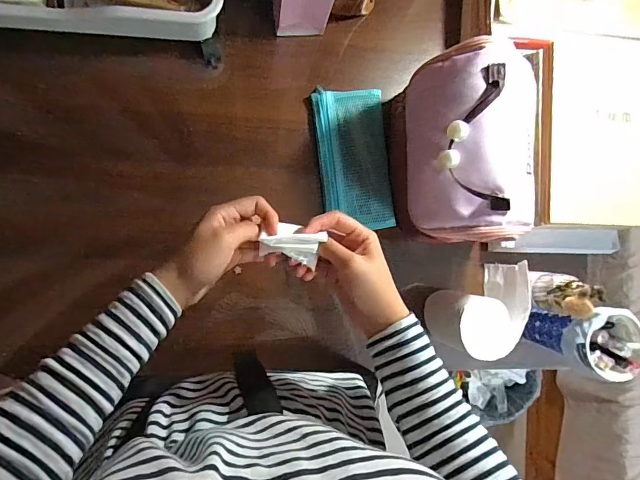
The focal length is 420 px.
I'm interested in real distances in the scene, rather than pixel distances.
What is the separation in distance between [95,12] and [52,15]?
0.05 metres

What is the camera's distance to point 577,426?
4.031ft

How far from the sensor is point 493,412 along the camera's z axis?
1.20m

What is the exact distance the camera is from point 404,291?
29.83 inches

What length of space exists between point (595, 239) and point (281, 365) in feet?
1.85

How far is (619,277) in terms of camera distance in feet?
3.60

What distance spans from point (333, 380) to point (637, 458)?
1063 mm

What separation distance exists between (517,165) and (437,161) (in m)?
0.10

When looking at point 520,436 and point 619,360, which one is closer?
point 619,360

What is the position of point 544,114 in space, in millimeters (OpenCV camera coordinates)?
(321, -179, 601)

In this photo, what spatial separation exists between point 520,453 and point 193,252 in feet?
5.22

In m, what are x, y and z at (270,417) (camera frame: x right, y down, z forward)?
(-0.037, 0.132, 0.313)

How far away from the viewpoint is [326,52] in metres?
0.71

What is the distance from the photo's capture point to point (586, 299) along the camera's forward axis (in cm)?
53.1

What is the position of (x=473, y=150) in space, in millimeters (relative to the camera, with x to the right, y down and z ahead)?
(180, -104, 492)

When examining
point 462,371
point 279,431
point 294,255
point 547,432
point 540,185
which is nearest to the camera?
point 279,431

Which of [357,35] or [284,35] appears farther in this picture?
[357,35]

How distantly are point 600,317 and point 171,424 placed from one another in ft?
1.74

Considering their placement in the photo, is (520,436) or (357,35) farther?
(520,436)

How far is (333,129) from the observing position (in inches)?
24.65

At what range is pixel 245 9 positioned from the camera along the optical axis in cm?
64.6

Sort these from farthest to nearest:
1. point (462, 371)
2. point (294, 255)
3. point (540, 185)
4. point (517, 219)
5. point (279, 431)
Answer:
point (462, 371), point (540, 185), point (517, 219), point (294, 255), point (279, 431)

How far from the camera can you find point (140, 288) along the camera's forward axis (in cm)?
35.1
